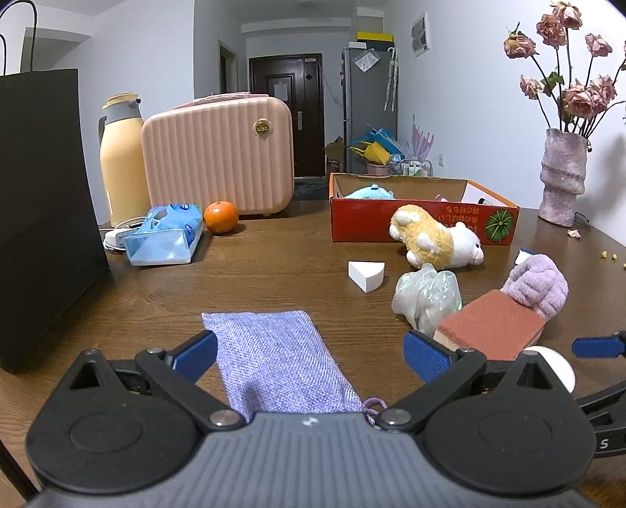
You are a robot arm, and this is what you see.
please estimate depth for the red cardboard box at pixel <362, 220>
Report lengths in centimetres. No need to be exact. 43
Is the gap between the camera and the pink case at pixel <219, 154> smaller than 40 cm? no
how far away is the blue plush at pixel <370, 192> from the camera in this shot
Report lengths in centimetres. No need to be exact. 42
Depth estimate for the orange at pixel <221, 217>, please. Report lengths in centimetres. No need to be exact. 48
Is the lilac cloth pouch at pixel <280, 365> farther from the camera than the white foam wedge at pixel <366, 275>, or is it the other way around? white foam wedge
